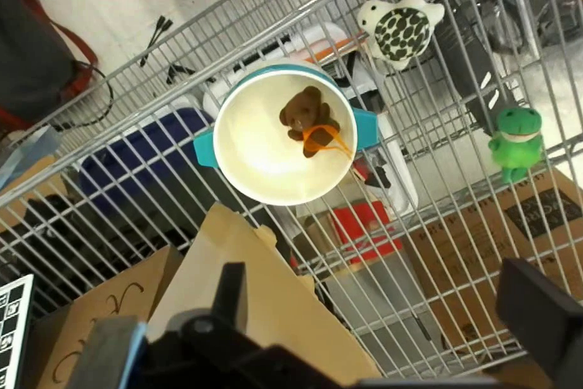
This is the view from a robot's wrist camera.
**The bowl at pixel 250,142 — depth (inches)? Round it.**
17 in

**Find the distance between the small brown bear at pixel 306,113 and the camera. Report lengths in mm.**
415 mm

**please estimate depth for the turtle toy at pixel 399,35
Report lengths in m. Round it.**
0.38 m

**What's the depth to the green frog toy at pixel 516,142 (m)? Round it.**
0.43 m

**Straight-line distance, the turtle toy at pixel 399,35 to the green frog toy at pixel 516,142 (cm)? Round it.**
15 cm

